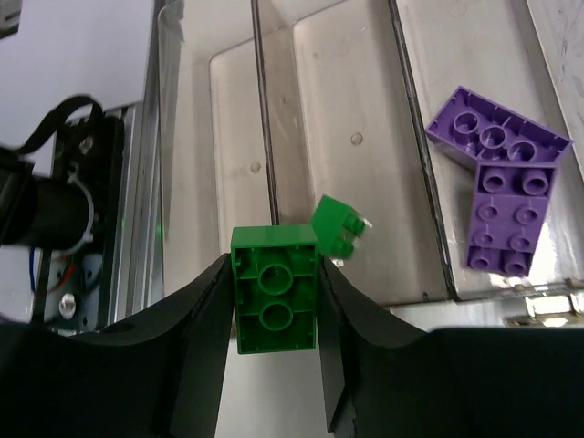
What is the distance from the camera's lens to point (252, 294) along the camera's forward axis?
133 mm

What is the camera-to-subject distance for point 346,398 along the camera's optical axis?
7.0 cm

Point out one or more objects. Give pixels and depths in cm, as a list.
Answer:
- small green brick (336, 226): 20.3 cm

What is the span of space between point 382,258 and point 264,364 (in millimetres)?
108

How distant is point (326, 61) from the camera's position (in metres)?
0.264

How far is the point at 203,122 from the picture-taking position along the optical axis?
0.302 meters

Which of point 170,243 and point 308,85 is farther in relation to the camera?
point 170,243

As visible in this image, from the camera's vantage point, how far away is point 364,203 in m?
0.234

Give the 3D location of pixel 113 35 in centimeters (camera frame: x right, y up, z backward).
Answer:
(-18.5, 19.6, -36.6)

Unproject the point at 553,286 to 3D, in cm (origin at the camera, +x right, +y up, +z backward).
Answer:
(13.6, -3.3, -18.4)

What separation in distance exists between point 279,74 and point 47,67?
330 millimetres

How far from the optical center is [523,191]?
16.5 centimetres

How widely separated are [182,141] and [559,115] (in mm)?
270

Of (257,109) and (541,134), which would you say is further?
(257,109)

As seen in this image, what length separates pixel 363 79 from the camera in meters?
0.249

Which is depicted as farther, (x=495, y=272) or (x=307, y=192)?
(x=307, y=192)

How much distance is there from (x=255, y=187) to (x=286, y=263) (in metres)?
0.150

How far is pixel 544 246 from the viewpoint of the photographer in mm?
191
